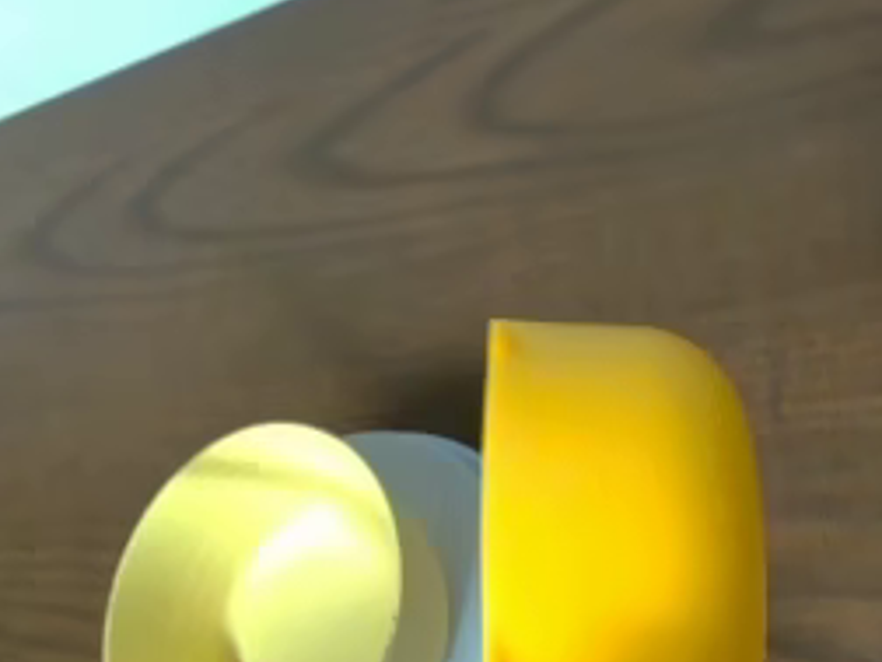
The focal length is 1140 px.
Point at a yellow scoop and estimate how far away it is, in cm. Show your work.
Location: (617, 450)
Edges: (488, 581), (764, 581)
Span in the image = 764 − 488 = 276 px
Actual span ≈ 2.9 cm
Depth = focal length × actual span ÷ span in the image = 1140 × 2.9 ÷ 276 = 12.0 cm
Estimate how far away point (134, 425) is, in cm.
53.0
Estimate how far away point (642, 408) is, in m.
0.12
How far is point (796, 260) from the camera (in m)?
0.38
